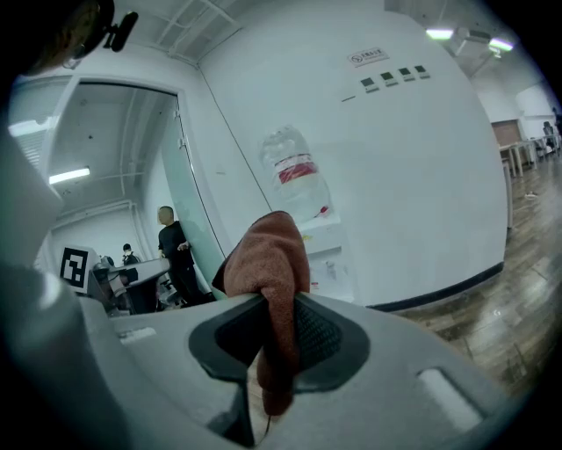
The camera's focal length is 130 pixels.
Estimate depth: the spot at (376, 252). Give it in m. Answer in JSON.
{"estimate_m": 0.68}
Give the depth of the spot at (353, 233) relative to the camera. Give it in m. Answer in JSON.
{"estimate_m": 0.71}
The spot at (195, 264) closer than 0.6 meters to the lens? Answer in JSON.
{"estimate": false}
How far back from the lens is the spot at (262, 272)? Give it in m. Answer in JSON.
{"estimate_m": 0.10}
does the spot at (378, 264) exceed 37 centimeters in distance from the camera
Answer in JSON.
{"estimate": true}
